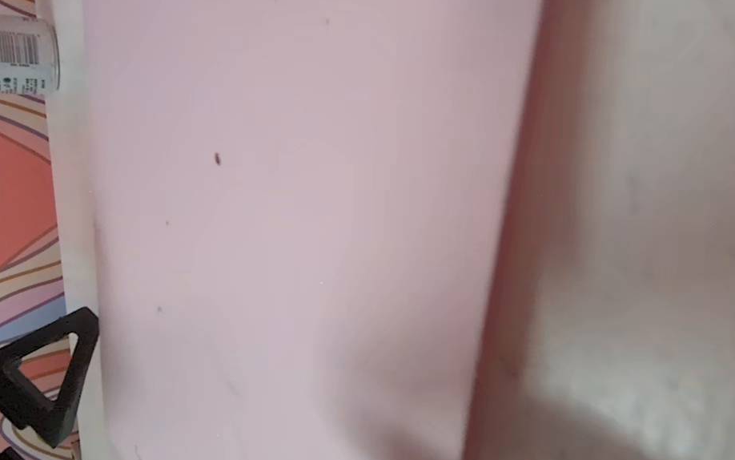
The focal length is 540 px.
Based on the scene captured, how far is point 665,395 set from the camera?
72mm

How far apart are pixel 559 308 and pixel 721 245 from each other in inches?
0.97

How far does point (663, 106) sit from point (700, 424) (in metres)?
0.038

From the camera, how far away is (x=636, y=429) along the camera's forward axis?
0.249 ft

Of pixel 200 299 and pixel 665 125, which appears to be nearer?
pixel 665 125

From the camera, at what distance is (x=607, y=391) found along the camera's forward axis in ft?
0.259

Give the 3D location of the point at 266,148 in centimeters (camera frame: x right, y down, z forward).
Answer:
(-2.2, -1.6, 11.6)

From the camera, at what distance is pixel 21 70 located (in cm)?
42.3

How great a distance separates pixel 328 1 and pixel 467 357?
0.206 ft

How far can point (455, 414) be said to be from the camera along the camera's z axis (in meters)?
0.099

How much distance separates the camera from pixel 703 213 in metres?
0.065

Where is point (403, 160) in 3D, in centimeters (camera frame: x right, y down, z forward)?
(0.6, -1.1, 8.9)

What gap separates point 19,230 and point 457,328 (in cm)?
63.1

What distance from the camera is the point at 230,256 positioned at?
5.42 inches

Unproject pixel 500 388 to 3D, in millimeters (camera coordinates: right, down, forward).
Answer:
(23, 26, 93)

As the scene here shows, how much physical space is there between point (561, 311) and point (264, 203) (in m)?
0.067

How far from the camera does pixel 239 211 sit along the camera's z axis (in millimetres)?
130

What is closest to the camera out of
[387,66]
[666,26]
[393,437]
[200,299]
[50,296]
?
[666,26]

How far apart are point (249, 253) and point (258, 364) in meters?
0.028

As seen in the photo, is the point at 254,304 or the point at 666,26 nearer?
the point at 666,26

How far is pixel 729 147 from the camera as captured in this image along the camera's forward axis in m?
0.061

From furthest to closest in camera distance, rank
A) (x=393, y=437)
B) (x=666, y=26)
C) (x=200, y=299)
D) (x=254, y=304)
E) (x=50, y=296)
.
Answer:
(x=50, y=296) > (x=200, y=299) > (x=254, y=304) > (x=393, y=437) > (x=666, y=26)
